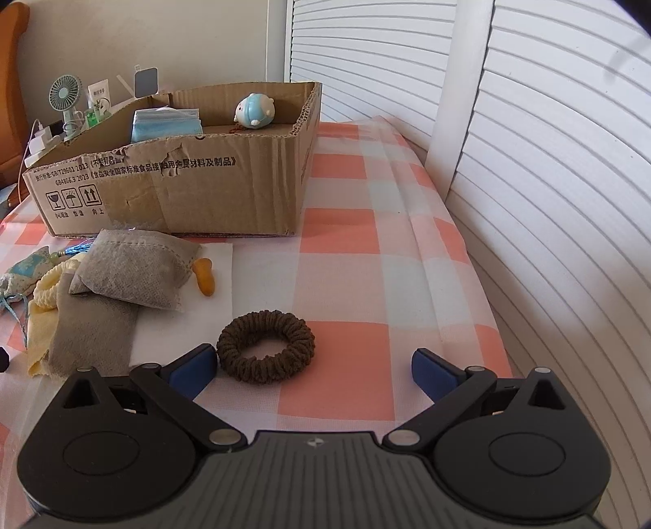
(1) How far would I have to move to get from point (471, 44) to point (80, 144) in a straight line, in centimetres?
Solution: About 42.0cm apart.
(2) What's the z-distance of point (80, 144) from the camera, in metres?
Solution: Roughly 0.229m.
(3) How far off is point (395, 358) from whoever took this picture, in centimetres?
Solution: That's 15.1cm.
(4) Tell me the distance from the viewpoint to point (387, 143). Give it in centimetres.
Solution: That's 35.9cm.
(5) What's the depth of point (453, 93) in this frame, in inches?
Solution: Looks like 10.2in.
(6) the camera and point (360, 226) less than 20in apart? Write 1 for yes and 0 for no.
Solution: 1
